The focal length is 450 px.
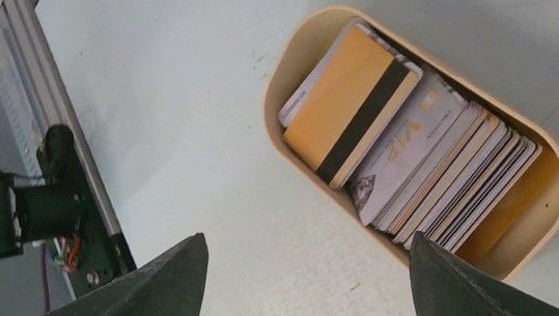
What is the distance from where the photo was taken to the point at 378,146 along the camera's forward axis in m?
0.270

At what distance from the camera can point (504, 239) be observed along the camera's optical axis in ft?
0.790

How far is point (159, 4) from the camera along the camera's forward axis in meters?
0.439

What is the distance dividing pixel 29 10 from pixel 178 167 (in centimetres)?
33.8

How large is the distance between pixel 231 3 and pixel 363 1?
0.404 feet

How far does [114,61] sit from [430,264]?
44.5 centimetres

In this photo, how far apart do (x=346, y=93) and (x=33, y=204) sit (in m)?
0.371

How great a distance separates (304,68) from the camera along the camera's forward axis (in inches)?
11.88

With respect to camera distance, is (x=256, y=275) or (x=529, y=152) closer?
(x=529, y=152)

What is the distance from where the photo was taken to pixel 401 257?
0.248m

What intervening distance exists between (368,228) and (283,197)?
0.346ft

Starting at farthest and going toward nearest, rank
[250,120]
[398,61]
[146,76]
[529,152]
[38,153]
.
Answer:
1. [38,153]
2. [146,76]
3. [250,120]
4. [398,61]
5. [529,152]

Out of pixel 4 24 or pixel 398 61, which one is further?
pixel 4 24

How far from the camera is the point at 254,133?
1.208 ft

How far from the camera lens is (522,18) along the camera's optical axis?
0.797ft

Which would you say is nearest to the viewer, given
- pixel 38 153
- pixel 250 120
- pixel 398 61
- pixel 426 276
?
pixel 426 276

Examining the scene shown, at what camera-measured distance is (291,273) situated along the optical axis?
0.348 m

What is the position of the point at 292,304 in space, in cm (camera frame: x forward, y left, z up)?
(34.8, -1.1, -11.6)

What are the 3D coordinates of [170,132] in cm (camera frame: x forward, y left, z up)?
(43.5, 10.2, 2.4)

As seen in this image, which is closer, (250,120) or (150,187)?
(250,120)

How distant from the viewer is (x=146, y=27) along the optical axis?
0.451 meters

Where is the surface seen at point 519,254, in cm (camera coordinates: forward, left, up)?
(22.1, -12.5, -5.0)

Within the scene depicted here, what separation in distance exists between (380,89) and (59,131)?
0.417m
